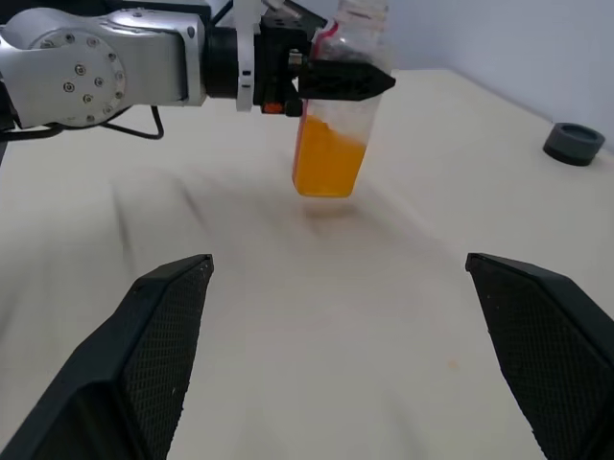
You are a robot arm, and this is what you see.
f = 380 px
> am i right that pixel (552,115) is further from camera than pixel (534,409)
Yes.
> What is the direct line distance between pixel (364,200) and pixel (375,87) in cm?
13.1
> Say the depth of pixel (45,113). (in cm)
23.4
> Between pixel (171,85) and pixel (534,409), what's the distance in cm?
27.8
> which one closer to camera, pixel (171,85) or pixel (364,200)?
pixel (171,85)
